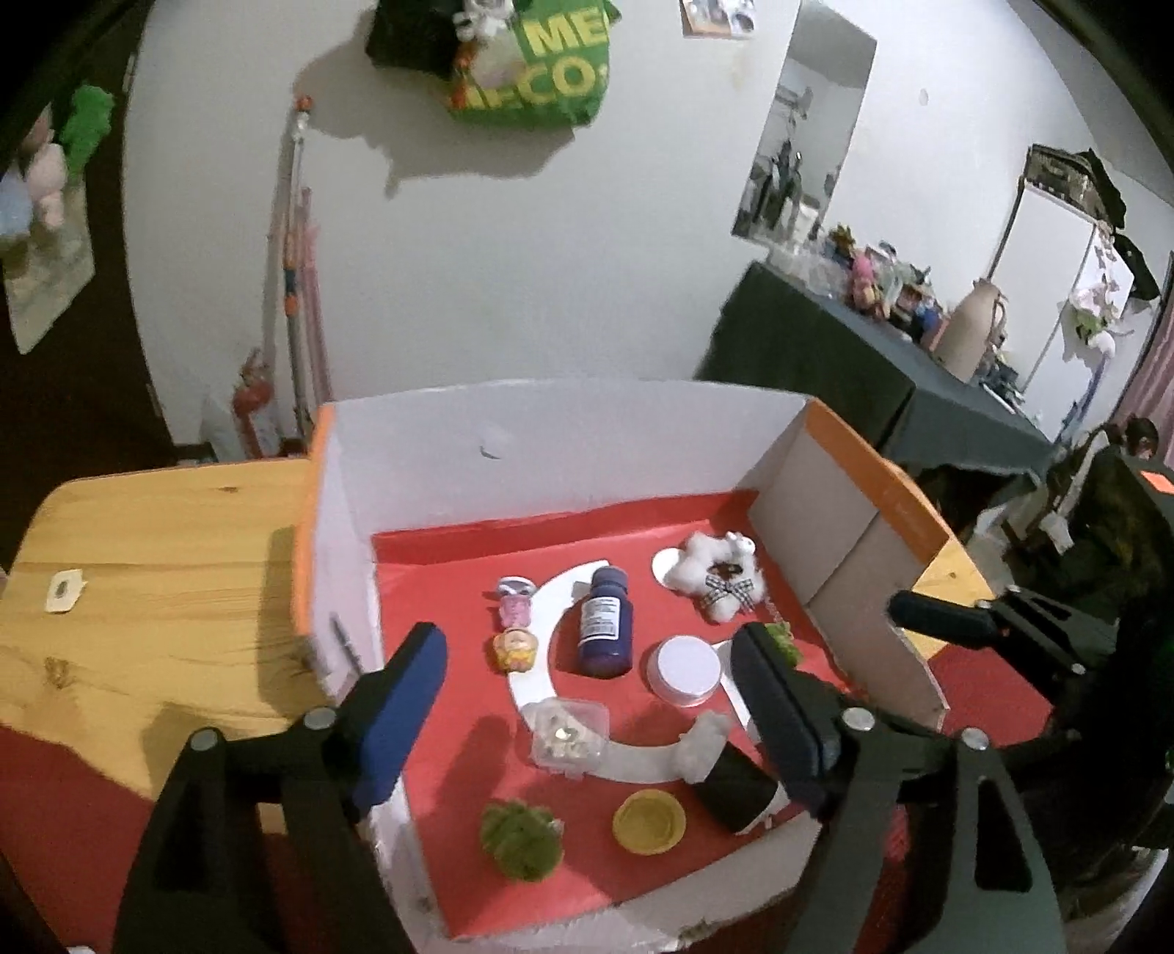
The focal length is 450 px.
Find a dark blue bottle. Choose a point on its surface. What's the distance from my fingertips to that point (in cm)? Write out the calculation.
Where the fingertips would meet: pixel (587, 626), depth ≈ 13.1 cm
Dark blue bottle: pixel (603, 623), depth ≈ 21.1 cm
Forward = object depth - fingertip depth = 21.1 - 13.1 = 8.0 cm
Right of the fingertips ≈ 0.7 cm
Down from the fingertips ≈ 2.0 cm
Straight-line distance = √(forward² + right² + down²) = √(8.0² + 0.7² + 2.0²) = 8.3 cm
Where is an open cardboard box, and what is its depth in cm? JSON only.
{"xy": [564, 432], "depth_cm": 22.3}
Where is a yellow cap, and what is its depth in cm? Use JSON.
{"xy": [649, 820], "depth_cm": 15.8}
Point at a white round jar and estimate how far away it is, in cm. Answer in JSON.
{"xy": [686, 670], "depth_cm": 21.7}
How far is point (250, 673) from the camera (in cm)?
17.5
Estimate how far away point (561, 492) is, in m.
0.249
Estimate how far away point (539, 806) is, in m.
0.164
